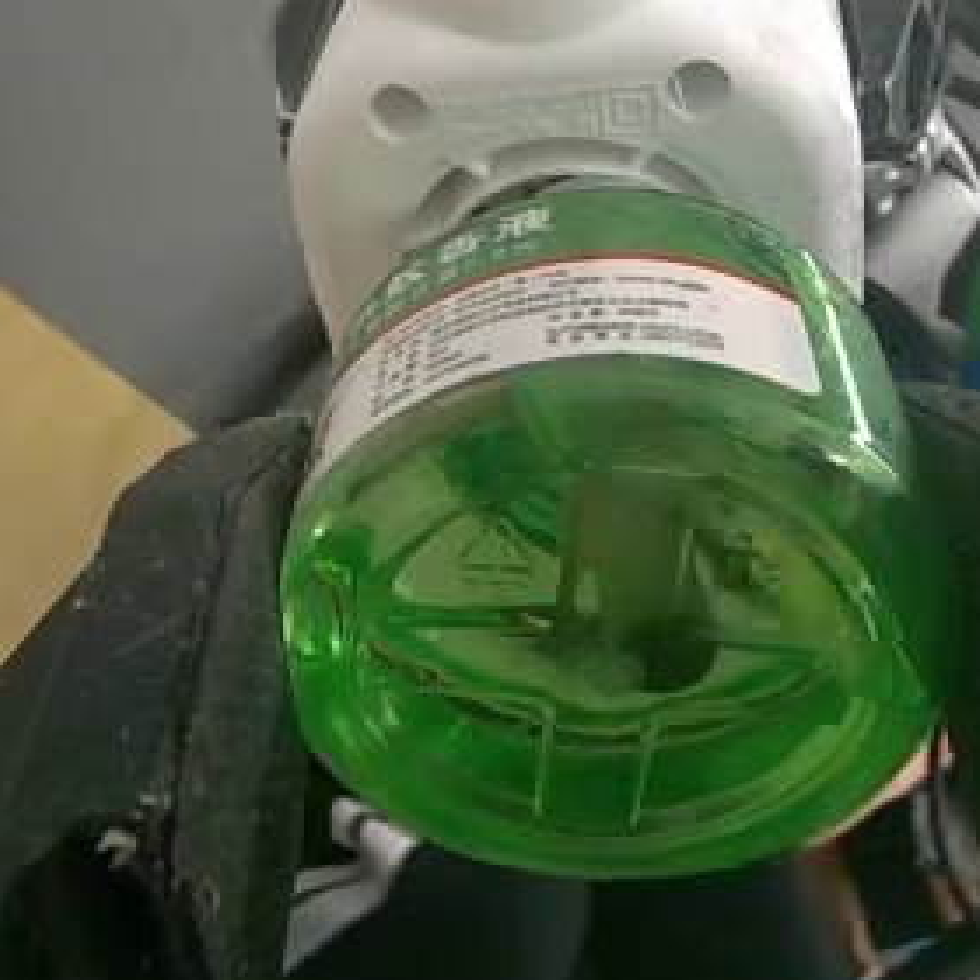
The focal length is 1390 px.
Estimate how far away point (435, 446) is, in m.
0.08
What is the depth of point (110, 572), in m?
0.08
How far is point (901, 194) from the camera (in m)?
0.37
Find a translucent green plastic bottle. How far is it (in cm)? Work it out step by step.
Pixel: (614, 572)
Edges: (546, 196), (659, 872)
Size in the image = sqrt((659 - 546)^2 + (872 - 196)^2) = 685 px
Actual size: about 4.8 cm
Distance from the camera = focal length * actual size / size in the image = 1390 * 4.8 / 685 = 9.7 cm
